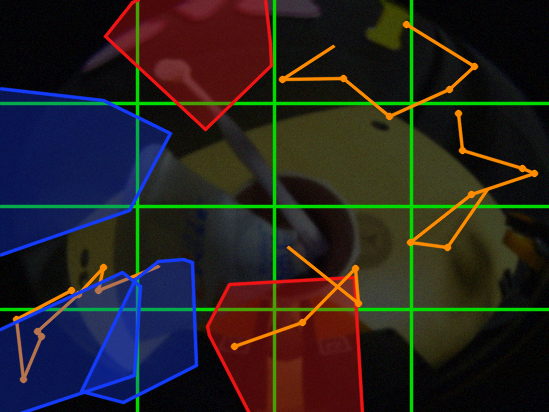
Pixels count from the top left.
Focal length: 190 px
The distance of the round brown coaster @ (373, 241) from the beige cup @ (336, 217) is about 0.17 m.
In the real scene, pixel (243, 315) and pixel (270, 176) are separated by 0.09 m, point to point.
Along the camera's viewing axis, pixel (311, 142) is 0.34 m out.
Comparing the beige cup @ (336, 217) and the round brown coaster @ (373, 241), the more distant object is the round brown coaster.
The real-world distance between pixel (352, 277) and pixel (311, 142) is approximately 0.28 m.
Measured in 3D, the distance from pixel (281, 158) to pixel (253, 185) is 0.24 m.
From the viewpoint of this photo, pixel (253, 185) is 0.09 m away.
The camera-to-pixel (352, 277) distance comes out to 0.20 m.
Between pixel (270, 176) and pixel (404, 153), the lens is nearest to pixel (270, 176).
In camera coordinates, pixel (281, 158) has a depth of 0.32 m.
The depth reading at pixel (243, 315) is 0.08 m.
